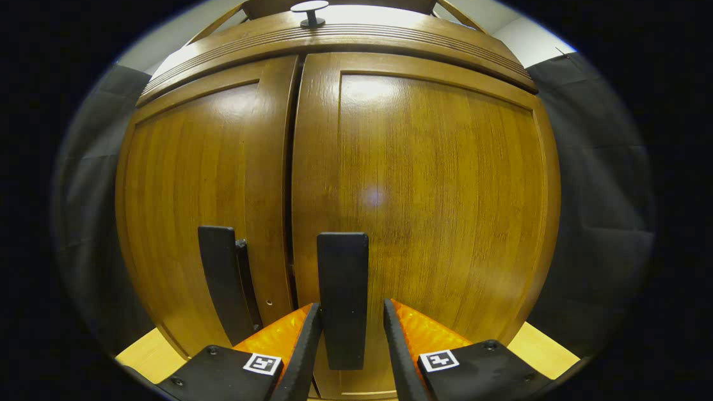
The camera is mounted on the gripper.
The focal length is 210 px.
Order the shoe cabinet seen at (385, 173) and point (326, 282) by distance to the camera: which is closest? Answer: Point (326, 282) is the nearer one.
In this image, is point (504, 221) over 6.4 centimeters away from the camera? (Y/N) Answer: Y.
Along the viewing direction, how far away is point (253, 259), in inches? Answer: Roughly 6 inches from the viewpoint.
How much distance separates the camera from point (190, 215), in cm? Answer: Roughly 14 centimeters from the viewpoint.
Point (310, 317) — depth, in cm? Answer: About 10 centimeters from the camera.
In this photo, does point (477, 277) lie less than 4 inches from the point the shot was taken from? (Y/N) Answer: N.
